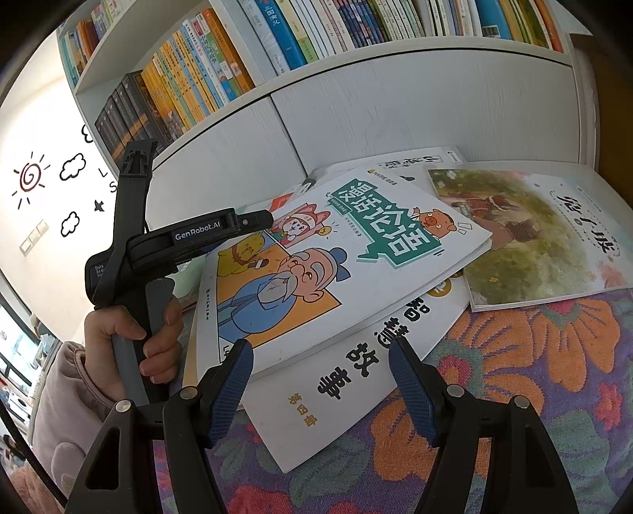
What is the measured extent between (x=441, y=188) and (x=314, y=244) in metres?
0.125

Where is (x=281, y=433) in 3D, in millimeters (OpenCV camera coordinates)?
(-20, 83, 111)

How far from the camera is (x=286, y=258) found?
0.188m

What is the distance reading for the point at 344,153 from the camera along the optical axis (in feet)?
1.070

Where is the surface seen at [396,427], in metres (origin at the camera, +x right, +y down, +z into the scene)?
(0.037, 0.071, 0.096)

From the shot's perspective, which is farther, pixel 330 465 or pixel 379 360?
pixel 379 360

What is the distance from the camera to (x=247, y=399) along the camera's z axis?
0.130m

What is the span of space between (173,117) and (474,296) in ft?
1.851

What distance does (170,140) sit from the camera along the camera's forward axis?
1.278ft

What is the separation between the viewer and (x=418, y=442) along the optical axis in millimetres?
86

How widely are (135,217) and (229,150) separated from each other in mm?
288

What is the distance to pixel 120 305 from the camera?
13.0cm

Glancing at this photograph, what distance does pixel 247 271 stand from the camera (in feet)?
0.644

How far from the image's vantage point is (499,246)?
5.07 inches

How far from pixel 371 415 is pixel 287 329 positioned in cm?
7.2

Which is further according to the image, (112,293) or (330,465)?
(112,293)

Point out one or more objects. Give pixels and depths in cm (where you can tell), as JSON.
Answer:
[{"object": "floral rug", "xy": [534, 356]}, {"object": "landscape picture book", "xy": [534, 237]}, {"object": "comic book", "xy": [336, 257], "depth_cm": 16.7}]
